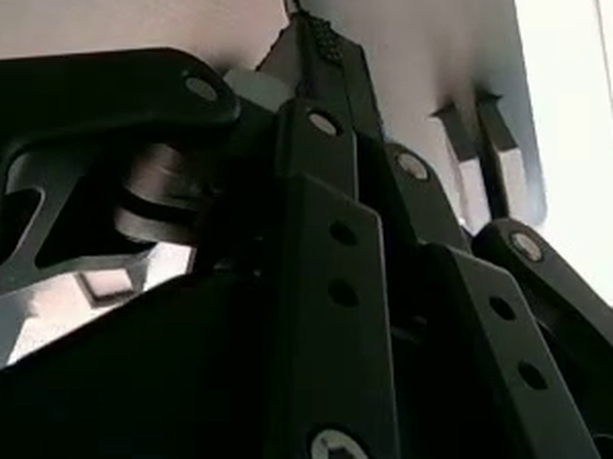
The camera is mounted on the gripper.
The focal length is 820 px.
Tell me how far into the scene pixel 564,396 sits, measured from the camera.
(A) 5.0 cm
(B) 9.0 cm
(B)
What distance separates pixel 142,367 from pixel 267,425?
1.4 cm
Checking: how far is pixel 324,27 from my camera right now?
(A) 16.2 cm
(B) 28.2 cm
(A)
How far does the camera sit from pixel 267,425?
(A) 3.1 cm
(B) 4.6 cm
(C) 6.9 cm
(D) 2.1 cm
(C)
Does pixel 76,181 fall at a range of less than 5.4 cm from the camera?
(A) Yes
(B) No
(B)
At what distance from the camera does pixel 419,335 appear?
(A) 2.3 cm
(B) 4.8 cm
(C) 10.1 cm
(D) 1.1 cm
(C)
